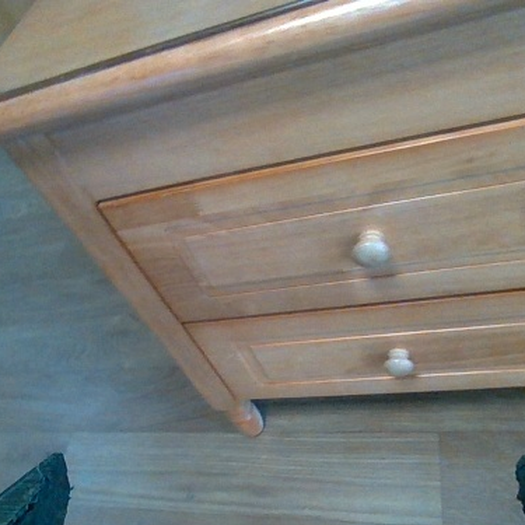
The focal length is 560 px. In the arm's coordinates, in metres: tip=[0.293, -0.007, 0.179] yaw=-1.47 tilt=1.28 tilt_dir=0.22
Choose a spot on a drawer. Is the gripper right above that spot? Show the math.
Drawer: at (380, 231)
Where the gripper would land: below the picture
Offset right in the picture ≈ 0.031 m
Offset up in the picture ≈ 0.268 m
Picture right, in the arm's axes = (cos(yaw), sin(yaw)) = (cos(-1.47), sin(-1.47)) = (0.101, -0.995)
Picture up, in the arm's axes = (-sin(yaw), cos(yaw)) = (0.995, 0.101)
Move = offset right × picture right + offset up × picture up = 0.031 × (0.101, -0.995) + 0.268 × (0.995, 0.101) = (0.270, -0.004) m
Target = tip + move = (0.293, -0.007) + (0.270, -0.004) = (0.563, -0.011) m
Distance to move = √(0.270² + (-0.004)²) = 0.270 m
Lined up (within 0.02 m)? 0.270 ≥ 0.02, so no
